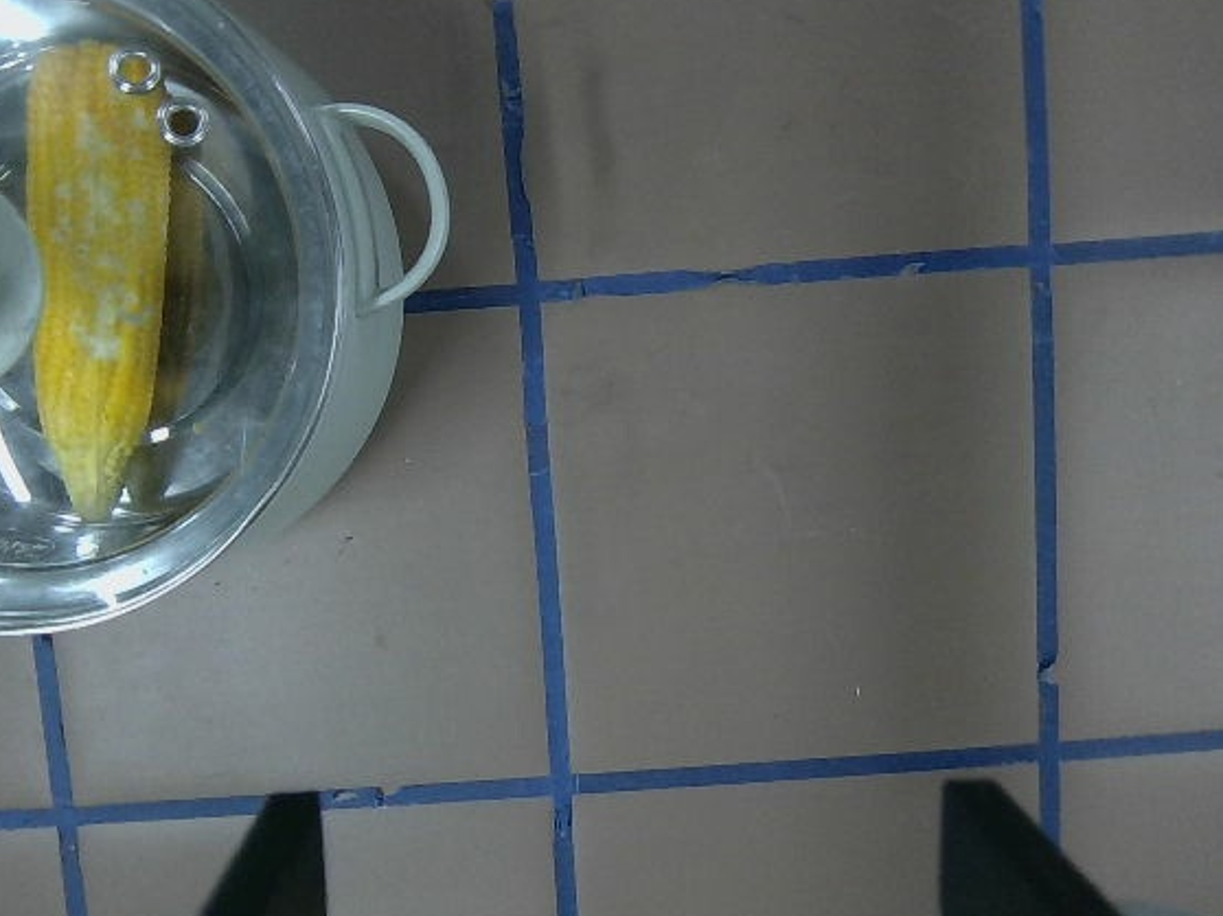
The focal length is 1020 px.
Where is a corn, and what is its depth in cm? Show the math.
Pixel: (99, 156)
Edge pixels: (98, 44), (98, 518)
Size in the image = 518 - 44 = 474 px
True size ≈ 18.1 cm
Depth = focal length * true size / size in the image = 1020 * 18.1 / 474 = 38.9 cm
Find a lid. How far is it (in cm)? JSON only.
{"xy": [95, 242], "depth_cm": 38.1}
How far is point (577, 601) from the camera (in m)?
0.485
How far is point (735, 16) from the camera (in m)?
0.457
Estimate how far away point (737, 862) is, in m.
0.498
